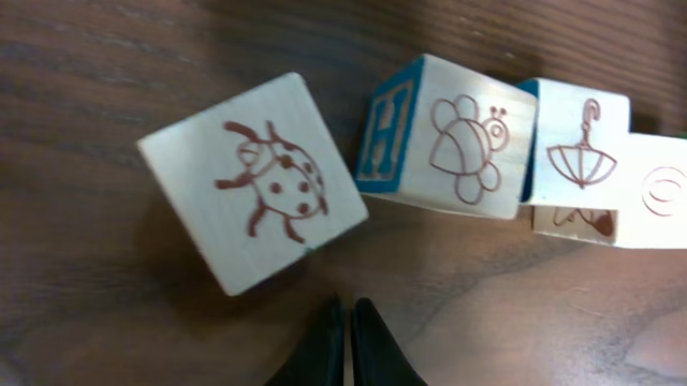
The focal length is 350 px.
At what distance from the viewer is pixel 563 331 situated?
0.125 m

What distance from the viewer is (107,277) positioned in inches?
3.19

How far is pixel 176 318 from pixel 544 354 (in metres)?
0.122

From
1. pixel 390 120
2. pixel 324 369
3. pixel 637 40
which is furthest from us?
pixel 637 40

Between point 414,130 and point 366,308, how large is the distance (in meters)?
0.044

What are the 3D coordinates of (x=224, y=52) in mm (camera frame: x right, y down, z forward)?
(-30, -36, 87)

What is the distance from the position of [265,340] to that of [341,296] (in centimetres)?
2.3

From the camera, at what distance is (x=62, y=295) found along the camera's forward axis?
78 mm

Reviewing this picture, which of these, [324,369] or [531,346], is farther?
[531,346]

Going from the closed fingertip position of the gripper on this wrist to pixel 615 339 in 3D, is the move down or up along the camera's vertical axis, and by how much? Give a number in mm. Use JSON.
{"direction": "down", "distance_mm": 23}

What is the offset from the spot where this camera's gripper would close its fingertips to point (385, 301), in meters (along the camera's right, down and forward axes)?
(0.013, -0.002, 0.008)

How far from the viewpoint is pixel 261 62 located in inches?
3.52

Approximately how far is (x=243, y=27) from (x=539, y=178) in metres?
0.081

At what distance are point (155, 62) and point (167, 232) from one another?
41 millimetres

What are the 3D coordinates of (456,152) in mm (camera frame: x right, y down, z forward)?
(23, -9, 73)

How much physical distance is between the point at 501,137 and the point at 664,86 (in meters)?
0.114

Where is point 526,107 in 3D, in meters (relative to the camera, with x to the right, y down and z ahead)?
(0.041, -0.019, 0.078)

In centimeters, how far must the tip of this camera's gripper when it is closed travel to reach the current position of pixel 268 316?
2.0

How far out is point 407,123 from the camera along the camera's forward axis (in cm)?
7.2

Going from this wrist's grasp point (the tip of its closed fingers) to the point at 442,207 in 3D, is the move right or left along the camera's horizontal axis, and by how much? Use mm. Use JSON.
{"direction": "right", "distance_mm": 22}

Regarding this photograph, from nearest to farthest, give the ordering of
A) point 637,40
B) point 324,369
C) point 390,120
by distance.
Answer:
point 324,369 → point 390,120 → point 637,40

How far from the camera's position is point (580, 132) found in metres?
0.083

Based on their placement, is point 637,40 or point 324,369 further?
point 637,40

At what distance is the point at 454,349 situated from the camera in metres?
0.111

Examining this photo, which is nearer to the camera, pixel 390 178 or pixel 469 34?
pixel 390 178

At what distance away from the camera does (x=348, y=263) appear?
0.324 feet

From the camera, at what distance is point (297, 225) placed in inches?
2.51
